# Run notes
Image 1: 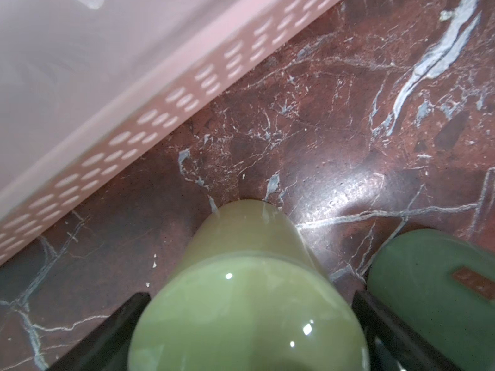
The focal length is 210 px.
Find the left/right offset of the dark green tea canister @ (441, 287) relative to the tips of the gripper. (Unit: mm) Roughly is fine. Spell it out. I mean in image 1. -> ninety-eight millimetres to the right
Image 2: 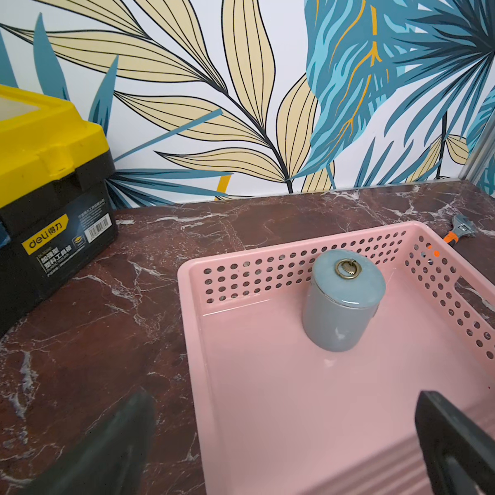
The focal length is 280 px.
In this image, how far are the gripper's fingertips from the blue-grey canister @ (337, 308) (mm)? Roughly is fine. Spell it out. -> one hundred ninety-three millimetres
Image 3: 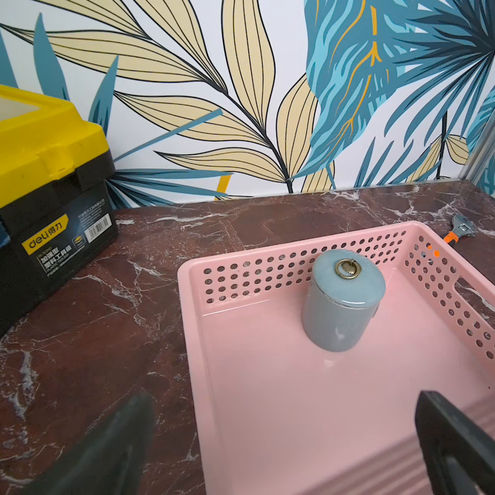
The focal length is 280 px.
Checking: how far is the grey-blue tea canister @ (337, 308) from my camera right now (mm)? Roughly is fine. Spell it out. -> two hundred eighty millimetres
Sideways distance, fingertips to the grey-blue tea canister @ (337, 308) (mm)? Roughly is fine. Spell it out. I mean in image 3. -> fifty-five millimetres to the right
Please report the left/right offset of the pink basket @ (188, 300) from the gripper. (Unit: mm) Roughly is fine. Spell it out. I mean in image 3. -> eighty-nine millimetres to the left
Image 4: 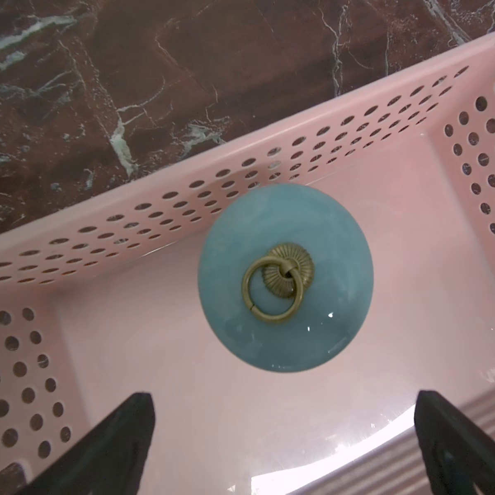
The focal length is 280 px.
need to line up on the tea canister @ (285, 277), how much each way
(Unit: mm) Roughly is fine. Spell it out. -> one millimetre to the right, twenty-six millimetres up
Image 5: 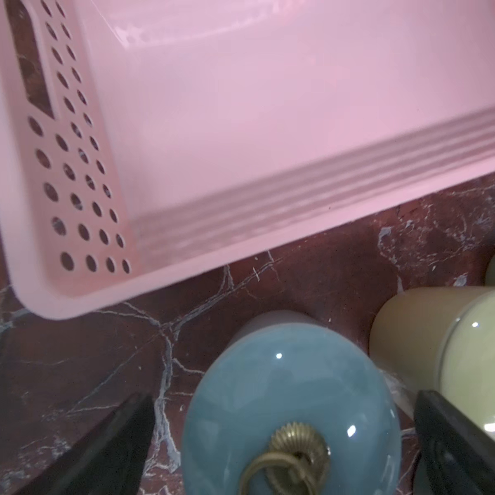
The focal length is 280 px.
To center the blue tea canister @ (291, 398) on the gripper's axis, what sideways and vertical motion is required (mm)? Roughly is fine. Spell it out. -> two millimetres to the right, fifteen millimetres up
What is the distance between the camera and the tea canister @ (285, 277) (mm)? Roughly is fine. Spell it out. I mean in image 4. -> one hundred thirteen millimetres
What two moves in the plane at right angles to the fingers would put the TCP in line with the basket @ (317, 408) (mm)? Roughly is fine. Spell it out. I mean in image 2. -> thirty-four millimetres to the right, one hundred seventy-six millimetres down
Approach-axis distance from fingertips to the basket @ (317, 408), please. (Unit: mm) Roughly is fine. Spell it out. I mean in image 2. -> one hundred twenty millimetres
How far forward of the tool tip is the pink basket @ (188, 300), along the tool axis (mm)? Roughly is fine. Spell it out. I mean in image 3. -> one hundred forty-eight millimetres
